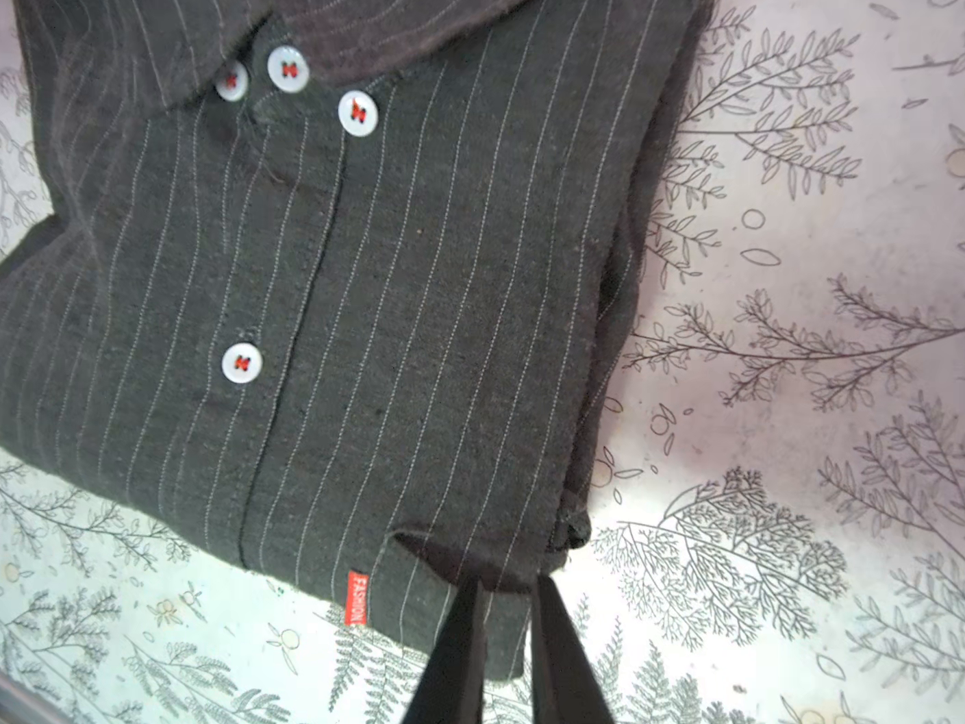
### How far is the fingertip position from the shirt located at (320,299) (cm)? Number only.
9.4

